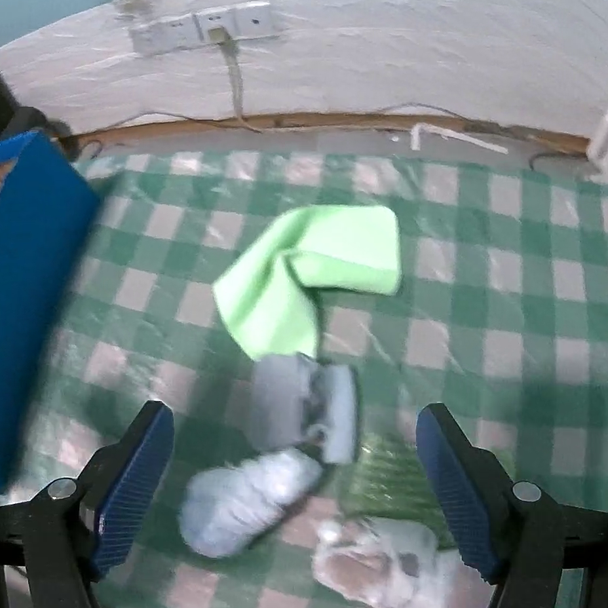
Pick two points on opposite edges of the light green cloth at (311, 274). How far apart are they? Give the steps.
Physical size ≈ 16.5 cm
Opposite edges: (231, 337), (392, 211)
Size in pixels = √((392 - 231)² + (337 - 211)²) = 204 px
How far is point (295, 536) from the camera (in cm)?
23.3
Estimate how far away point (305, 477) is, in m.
0.227
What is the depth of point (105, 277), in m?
0.329
